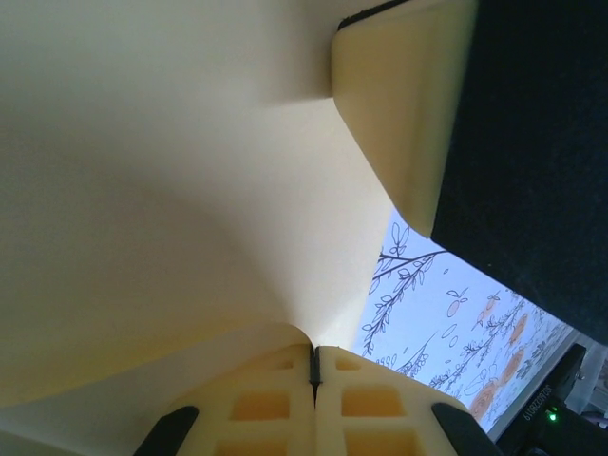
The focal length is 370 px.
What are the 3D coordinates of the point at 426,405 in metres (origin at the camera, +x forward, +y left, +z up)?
(0.063, -0.020, -0.030)

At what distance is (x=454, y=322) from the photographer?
0.542 feet

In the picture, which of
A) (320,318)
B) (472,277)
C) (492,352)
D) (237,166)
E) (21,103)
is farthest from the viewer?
(492,352)

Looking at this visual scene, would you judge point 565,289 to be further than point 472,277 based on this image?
No

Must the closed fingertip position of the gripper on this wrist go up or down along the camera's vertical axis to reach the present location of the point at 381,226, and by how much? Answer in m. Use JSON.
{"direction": "up", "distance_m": 0.035}

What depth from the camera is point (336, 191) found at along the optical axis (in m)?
0.092

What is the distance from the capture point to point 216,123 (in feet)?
0.220

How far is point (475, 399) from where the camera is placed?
0.740ft

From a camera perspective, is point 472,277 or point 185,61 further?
point 472,277

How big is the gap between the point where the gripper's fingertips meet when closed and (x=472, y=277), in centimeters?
9.8

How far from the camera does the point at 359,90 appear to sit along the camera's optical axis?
0.219 feet

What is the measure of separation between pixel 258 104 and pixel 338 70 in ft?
0.058

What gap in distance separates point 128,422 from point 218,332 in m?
0.025

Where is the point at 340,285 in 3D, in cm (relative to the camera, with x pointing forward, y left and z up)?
(10.5, -0.9, -1.6)

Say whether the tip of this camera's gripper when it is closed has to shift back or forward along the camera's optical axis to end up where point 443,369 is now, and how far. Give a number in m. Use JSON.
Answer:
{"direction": "forward", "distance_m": 0.081}

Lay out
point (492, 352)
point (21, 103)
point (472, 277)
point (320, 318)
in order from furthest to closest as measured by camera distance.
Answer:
point (492, 352) → point (472, 277) → point (320, 318) → point (21, 103)

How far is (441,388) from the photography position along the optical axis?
0.181 metres

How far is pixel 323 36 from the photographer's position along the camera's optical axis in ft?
0.246

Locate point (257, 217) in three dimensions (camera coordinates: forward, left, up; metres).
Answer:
(0.080, 0.011, 0.002)

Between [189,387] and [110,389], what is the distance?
1.7 centimetres

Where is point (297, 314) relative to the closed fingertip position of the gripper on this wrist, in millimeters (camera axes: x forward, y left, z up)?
(4, 4, 12)

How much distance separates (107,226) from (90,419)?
39mm

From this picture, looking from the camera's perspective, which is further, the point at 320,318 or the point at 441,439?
the point at 320,318

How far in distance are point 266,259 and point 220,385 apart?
0.028 meters

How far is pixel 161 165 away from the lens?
63 mm

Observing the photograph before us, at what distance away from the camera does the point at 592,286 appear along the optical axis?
5.0 cm

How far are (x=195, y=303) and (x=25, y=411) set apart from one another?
0.033 m
